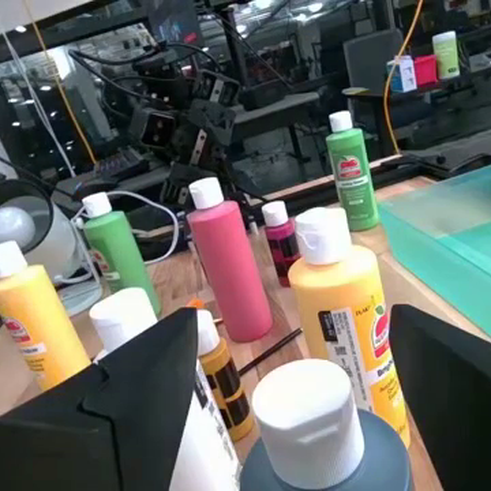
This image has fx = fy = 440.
Sorting items by how far they are from the camera, closest first, does the pink bottle at pixel <221, 243> come after the white cap at pixel <303, 407>?
Yes

Which way, left or right in the camera's view, would the white cap at pixel <303, 407> move if kicked on the side turned toward the pink bottle at pixel <221, 243>?
Right

With x increasing toward the image's left edge, which of the pink bottle at pixel <221, 243> or the white cap at pixel <303, 407> has the smaller x?
The white cap

At a constant speed, which of the pink bottle at pixel <221, 243> or the white cap at pixel <303, 407> would the camera reach later if heading straight for it?
The pink bottle

